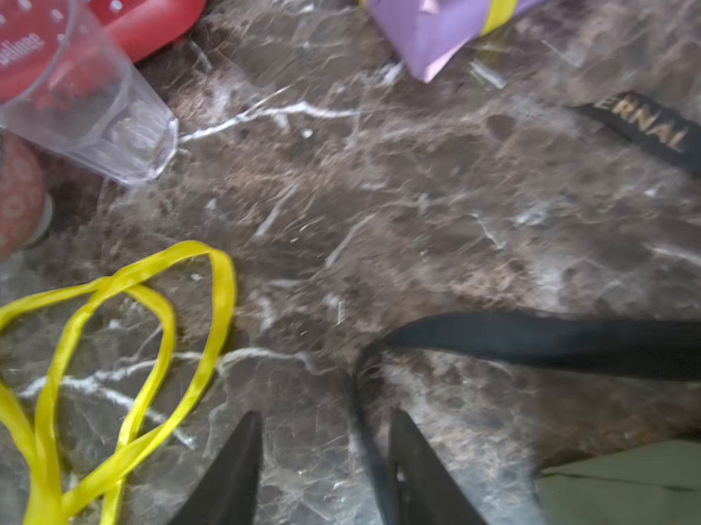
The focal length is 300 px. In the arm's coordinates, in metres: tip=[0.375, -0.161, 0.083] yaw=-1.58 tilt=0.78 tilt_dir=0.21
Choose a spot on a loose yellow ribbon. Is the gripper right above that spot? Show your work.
Loose yellow ribbon: at (64, 357)
Spot straight below the gripper: (352, 397)
Gap right in the image ~ -0.203 m
Gap up in the image ~ 0.021 m
Image right, in the arm's axes = (cos(yaw), sin(yaw)) = (cos(-1.58), sin(-1.58)) = (-0.009, -1.000)
Image up, in the arm's axes = (-sin(yaw), cos(yaw)) = (1.000, -0.009)
Move = gap right * image right + gap up * image up = -0.203 * (-0.009, -1.000) + 0.021 * (1.000, -0.009) = (0.023, 0.203) m
Target = tip + move = (0.375, -0.161) + (0.023, 0.203) = (0.398, 0.042) m
Length of the move = sqrt(0.023**2 + 0.203**2) = 0.204 m
Lined up (within 0.02 m)? 0.204 >= 0.02, so no
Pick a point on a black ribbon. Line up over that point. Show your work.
Black ribbon: at (568, 346)
Spot straight below the gripper: (352, 397)
Gap right in the image ~ 0.107 m
Gap up in the image ~ 0.024 m
Image right, in the arm's axes = (cos(yaw), sin(yaw)) = (cos(-1.58), sin(-1.58)) = (-0.009, -1.000)
Image up, in the arm's axes = (-sin(yaw), cos(yaw)) = (1.000, -0.009)
Move = gap right * image right + gap up * image up = 0.107 * (-0.009, -1.000) + 0.024 * (1.000, -0.009) = (0.023, -0.107) m
Target = tip + move = (0.375, -0.161) + (0.023, -0.107) = (0.398, -0.268) m
Length of the move = sqrt(0.023**2 + (-0.107)**2) = 0.109 m
Already lined up (within 0.02 m)? 0.109 >= 0.02, so no
